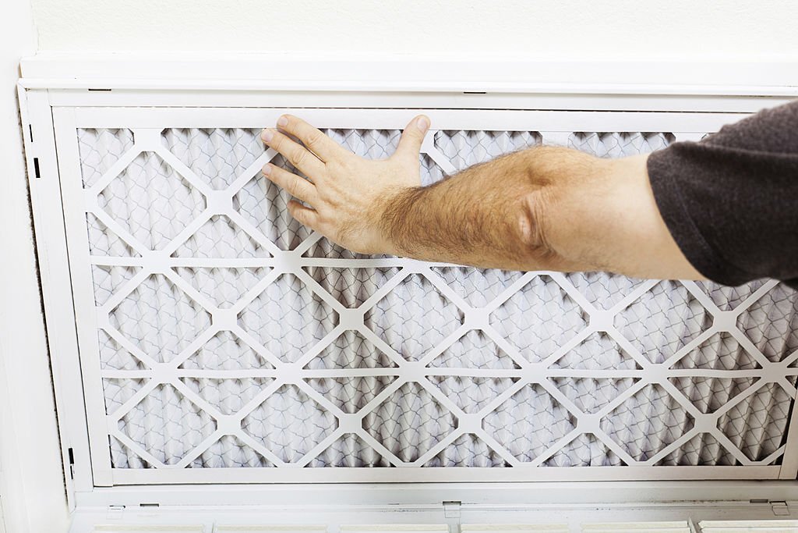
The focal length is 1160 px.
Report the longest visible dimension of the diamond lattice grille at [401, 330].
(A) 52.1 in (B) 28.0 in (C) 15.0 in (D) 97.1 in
B
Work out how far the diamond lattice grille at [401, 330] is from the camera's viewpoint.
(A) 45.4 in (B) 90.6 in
A
